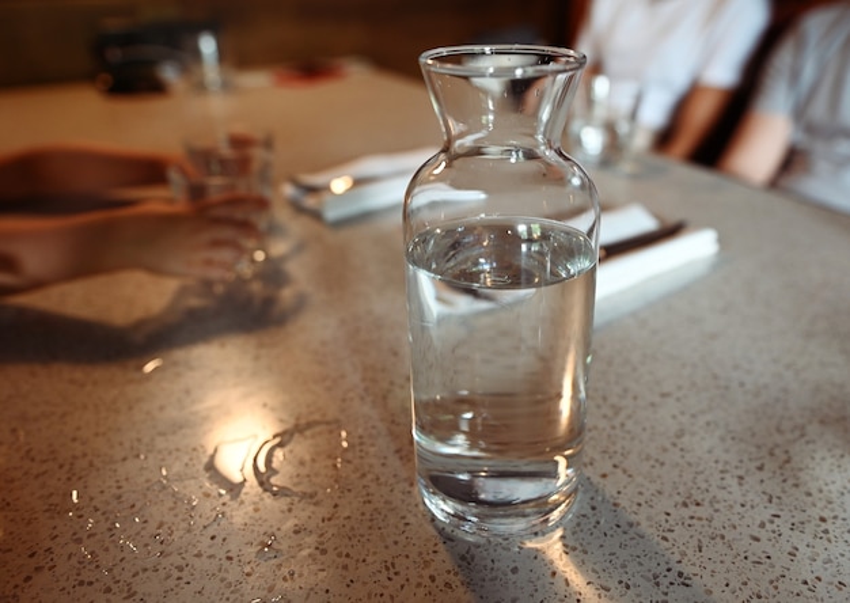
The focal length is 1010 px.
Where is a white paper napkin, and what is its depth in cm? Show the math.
Position in the image: (357, 185)
Edges: (292, 201), (436, 151)
Span in the image = √((436 − 292)² + (201 − 151)²) = 152 px
Actual span ≈ 11.6 cm
Depth = focal length × actual span / span in the image = 1010 × 11.6 / 152 = 77.1 cm
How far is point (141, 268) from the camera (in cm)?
65.3
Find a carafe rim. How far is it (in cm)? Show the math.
Position in the image: (503, 69)
Edges: (420, 60), (585, 60)
Span in the image = 585 − 420 = 165 px
Actual span ≈ 7.4 cm
Depth = focal length × actual span / span in the image = 1010 × 7.4 / 165 = 45.3 cm
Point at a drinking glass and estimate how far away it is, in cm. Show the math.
Position in the image: (227, 173)
Edges: (208, 132), (265, 257)
Span in the image = √((265 − 208)² + (257 − 132)²) = 137 px
Actual span ≈ 10.1 cm
Depth = focal length × actual span / span in the image = 1010 × 10.1 / 137 = 74.5 cm
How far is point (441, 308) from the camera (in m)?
0.477
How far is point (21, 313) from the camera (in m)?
0.629
